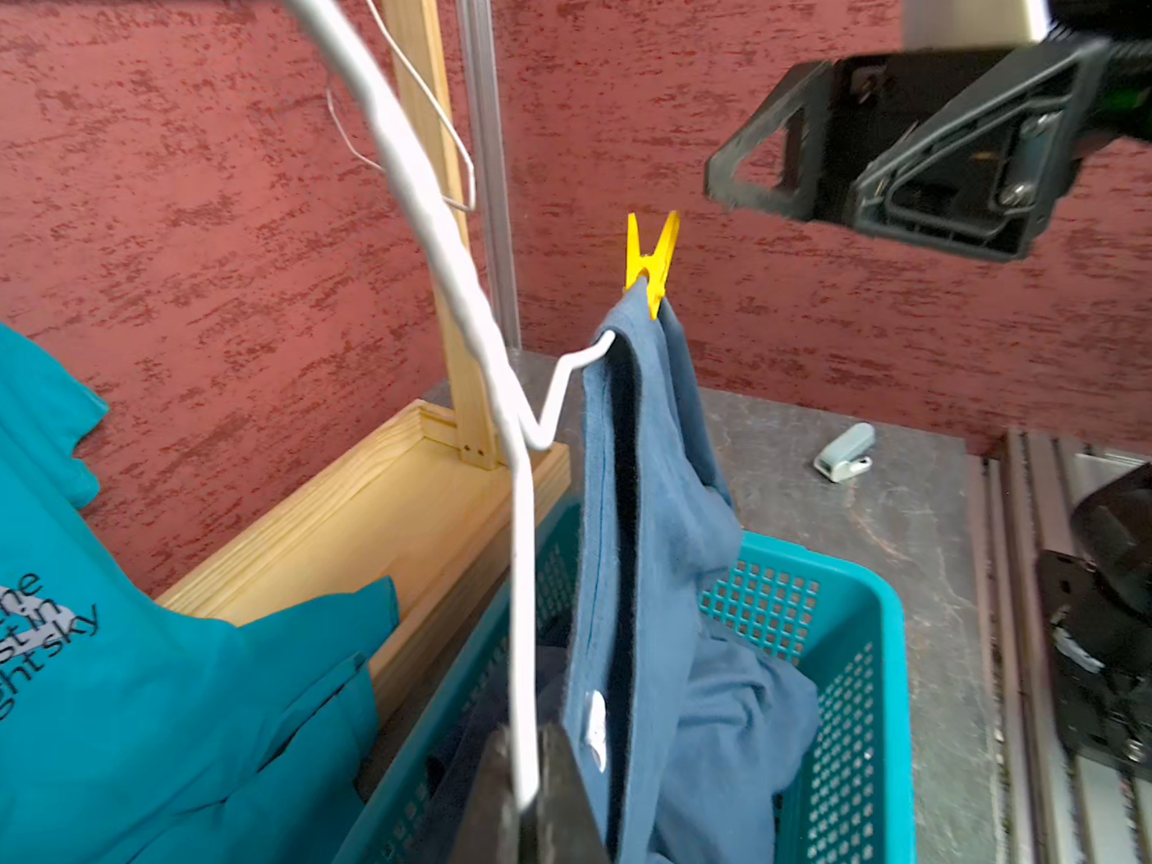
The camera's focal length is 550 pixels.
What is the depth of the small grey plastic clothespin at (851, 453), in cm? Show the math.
True size: about 6.8 cm
Edge pixels: (824, 475), (874, 436)
Apparent size = sqrt((874 - 824)^2 + (475 - 436)^2) = 63 px
Distance from the camera = focal length * true size / apparent size = 550 * 6.8 / 63 = 59.4 cm
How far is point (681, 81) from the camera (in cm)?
68.0
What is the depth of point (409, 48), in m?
0.46
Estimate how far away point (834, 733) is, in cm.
37.6
